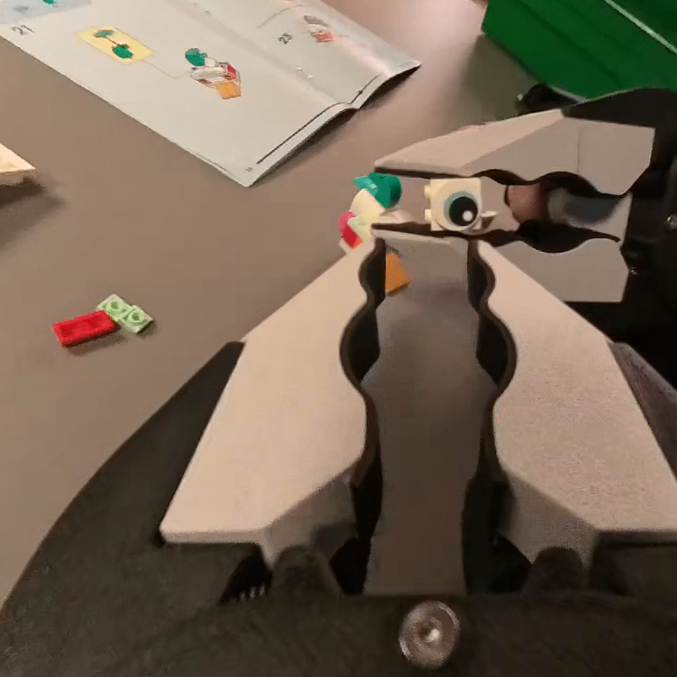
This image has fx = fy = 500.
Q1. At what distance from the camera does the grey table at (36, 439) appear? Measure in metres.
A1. 0.175 m.

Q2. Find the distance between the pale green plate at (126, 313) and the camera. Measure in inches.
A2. 7.9 in.

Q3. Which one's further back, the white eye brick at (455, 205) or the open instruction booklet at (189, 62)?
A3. The open instruction booklet.

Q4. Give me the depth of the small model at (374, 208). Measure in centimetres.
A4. 23.1 cm.

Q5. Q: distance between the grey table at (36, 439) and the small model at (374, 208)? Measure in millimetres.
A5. 151 mm.

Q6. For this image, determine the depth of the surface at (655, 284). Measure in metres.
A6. 0.179 m.

